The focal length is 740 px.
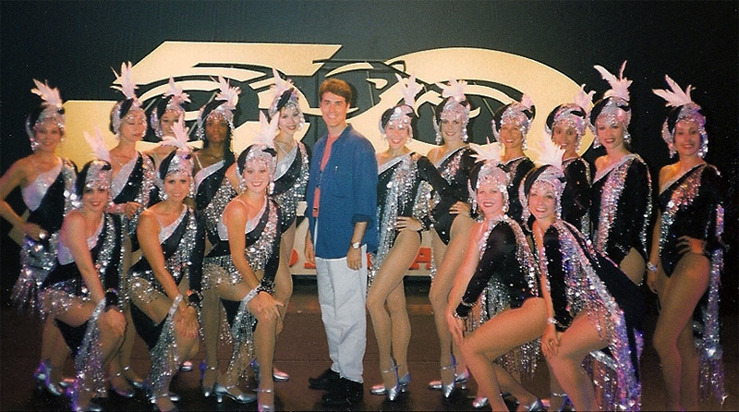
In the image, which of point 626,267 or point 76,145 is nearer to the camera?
point 626,267

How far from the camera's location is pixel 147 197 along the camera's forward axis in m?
4.12

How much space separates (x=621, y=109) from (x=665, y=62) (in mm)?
2067

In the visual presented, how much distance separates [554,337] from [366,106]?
3180mm

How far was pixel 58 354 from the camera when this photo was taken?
388 centimetres

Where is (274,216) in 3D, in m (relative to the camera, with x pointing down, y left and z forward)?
(0.06, 0.50, 3.90)

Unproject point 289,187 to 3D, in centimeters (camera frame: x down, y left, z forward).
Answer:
(-10, 47, 433)

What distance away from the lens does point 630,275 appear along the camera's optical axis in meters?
3.99

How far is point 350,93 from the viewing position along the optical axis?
13.4 ft

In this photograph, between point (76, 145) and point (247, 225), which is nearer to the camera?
point (247, 225)

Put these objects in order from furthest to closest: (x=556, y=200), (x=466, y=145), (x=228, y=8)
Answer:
(x=228, y=8)
(x=466, y=145)
(x=556, y=200)

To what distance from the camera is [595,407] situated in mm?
3393

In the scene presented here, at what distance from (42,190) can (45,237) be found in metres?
0.28

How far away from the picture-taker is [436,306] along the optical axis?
4.10 m

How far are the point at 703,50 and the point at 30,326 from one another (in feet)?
17.3

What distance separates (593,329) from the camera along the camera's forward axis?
3.28 meters

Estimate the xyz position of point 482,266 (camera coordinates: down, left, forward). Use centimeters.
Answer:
(29, -54, 353)

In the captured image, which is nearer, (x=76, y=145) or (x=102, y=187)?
(x=102, y=187)

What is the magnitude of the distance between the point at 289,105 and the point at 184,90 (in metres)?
1.94

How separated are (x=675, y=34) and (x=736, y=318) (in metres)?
2.25

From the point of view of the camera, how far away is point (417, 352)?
4727 mm

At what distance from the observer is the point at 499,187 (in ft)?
11.8

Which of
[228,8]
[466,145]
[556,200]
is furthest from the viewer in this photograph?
[228,8]
